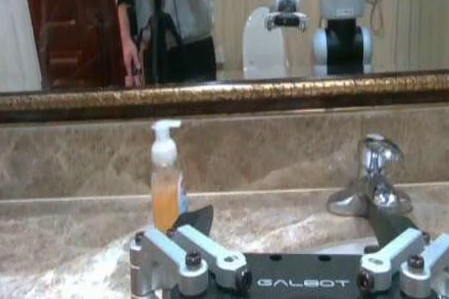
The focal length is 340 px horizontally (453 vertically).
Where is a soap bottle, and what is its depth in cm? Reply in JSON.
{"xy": [165, 180], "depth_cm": 48.9}
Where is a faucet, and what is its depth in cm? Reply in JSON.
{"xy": [373, 180], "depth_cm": 49.8}
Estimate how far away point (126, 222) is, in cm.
53.9
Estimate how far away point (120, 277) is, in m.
0.437
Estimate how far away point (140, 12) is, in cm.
142.7
